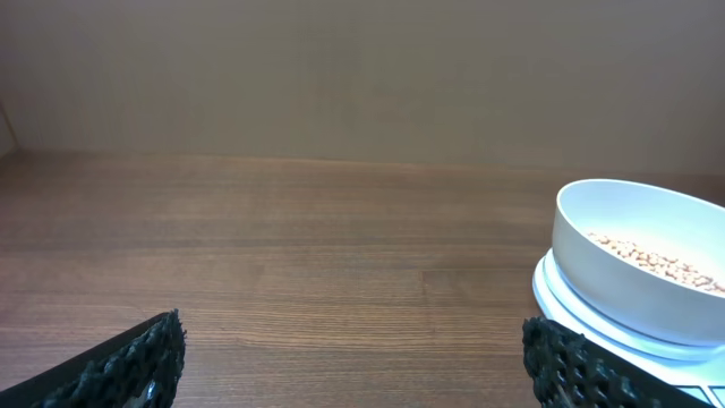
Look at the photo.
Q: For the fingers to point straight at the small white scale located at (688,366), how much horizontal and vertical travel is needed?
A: right: 237 millimeters, down: 151 millimeters
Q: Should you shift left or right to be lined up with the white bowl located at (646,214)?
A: right
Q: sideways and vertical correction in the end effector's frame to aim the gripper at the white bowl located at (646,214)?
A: right: 273 millimeters, down: 91 millimeters
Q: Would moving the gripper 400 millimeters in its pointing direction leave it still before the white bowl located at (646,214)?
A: no
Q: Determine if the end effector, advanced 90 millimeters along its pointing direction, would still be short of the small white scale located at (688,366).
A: yes
